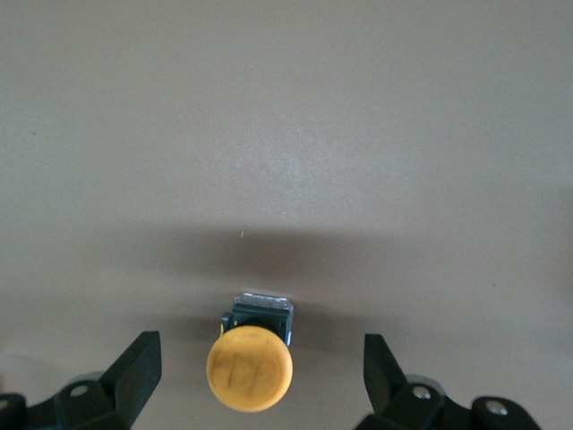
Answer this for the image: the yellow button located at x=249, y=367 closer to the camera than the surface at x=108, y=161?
yes

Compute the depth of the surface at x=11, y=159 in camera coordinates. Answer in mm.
228 millimetres

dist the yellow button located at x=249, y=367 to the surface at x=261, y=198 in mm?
110 millimetres

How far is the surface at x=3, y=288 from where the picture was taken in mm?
230 millimetres

